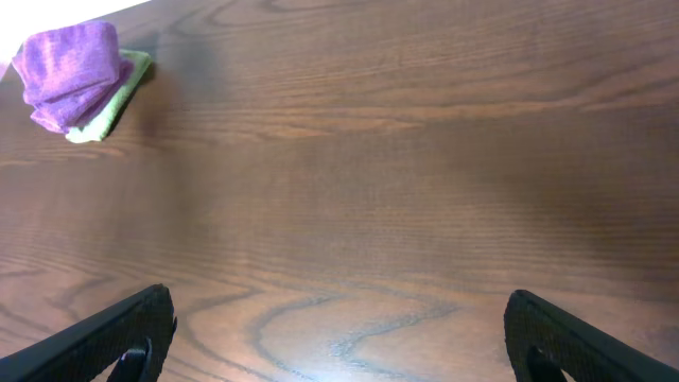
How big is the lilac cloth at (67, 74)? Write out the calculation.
Physical span: about 15.5 cm
Endpoints: (23, 96), (118, 50)
Apparent span = sqrt((118 - 23)^2 + (96 - 50)^2) = 106 px
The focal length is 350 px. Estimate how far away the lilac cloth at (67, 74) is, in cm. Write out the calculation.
Distance = focal length * physical span / apparent span = 350 * 15.5 / 106 = 51.2 cm
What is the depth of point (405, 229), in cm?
32.8
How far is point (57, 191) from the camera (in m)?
0.547
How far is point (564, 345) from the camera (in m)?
0.071
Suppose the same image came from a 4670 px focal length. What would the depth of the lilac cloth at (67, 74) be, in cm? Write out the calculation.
Distance = focal length * physical span / apparent span = 4670 * 15.5 / 106 = 682.9 cm
